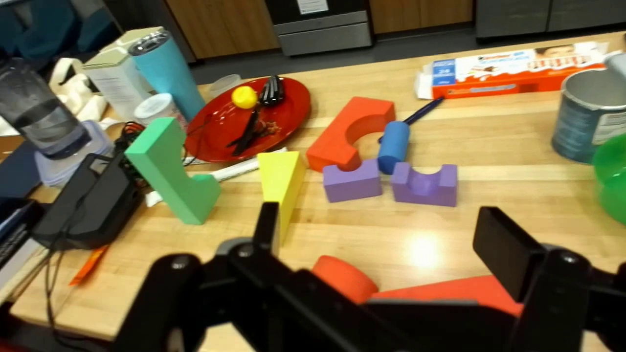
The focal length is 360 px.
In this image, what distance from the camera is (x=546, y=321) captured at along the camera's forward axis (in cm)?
8.0

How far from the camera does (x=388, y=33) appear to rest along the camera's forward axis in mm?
2957

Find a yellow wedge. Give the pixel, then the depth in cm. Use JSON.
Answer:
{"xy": [281, 176], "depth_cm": 52.5}

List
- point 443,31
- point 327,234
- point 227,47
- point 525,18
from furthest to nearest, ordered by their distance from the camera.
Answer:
point 227,47
point 443,31
point 525,18
point 327,234

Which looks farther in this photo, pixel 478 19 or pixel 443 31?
pixel 443 31

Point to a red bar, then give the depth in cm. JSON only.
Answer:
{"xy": [455, 289], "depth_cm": 36.6}

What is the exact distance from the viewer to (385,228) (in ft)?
1.485

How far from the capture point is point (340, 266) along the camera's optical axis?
0.394 meters

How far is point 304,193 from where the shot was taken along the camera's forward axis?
21.20 inches

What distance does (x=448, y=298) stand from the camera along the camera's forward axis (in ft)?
1.184

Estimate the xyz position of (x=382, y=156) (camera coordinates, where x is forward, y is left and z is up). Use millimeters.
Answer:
(490, -95, 27)

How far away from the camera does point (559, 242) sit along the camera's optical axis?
0.376 meters

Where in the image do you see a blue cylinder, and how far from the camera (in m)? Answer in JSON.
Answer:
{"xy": [394, 144], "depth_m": 0.499}

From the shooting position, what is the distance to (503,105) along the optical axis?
546 millimetres

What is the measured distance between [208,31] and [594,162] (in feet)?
11.745

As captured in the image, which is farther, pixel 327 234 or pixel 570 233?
pixel 327 234

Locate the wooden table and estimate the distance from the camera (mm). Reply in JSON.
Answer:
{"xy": [528, 185], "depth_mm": 435}

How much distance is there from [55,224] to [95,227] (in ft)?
0.235

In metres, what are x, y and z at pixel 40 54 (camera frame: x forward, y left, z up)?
(4.625, 3.513, 1.572)

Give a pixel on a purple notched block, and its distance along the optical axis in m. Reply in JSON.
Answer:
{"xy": [352, 183], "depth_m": 0.475}

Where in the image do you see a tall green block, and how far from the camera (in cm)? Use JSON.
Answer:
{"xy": [166, 166], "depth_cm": 48.3}

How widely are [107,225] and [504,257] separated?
1.961 ft

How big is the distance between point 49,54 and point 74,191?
522.3 cm
